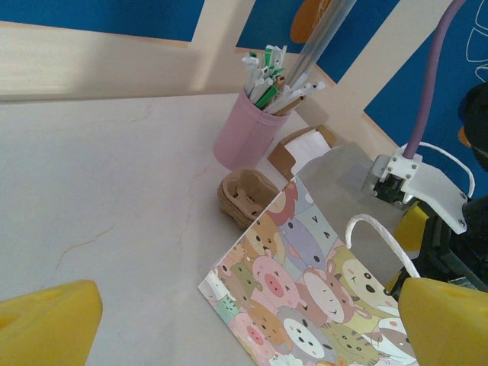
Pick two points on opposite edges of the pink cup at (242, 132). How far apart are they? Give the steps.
Real span ≈ 9.5 cm
Opposite edges: (225, 124), (268, 146)
Span in the image = √((268 - 225)² + (146 - 124)²) = 48 px
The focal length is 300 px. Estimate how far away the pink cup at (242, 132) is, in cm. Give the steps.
Depth = focal length × real span / span in the image = 300 × 9.5 / 48 = 59.4 cm
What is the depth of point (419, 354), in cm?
8.5
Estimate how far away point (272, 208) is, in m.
0.275
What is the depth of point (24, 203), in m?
0.407
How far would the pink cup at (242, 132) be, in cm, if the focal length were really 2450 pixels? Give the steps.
Depth = focal length × real span / span in the image = 2450 × 9.5 / 48 = 484.9 cm
